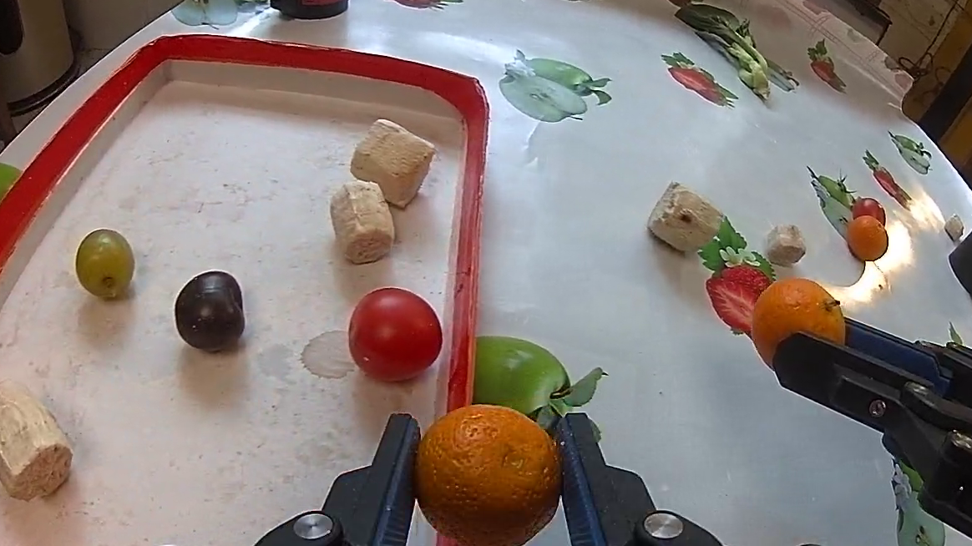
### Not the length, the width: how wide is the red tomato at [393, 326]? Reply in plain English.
Approximately 3.2 cm.

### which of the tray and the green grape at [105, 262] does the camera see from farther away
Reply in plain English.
I'd go with the tray.

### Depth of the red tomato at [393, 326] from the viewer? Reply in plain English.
That's 16.7 cm.

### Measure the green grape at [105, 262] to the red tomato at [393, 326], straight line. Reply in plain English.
I get 11.5 cm.

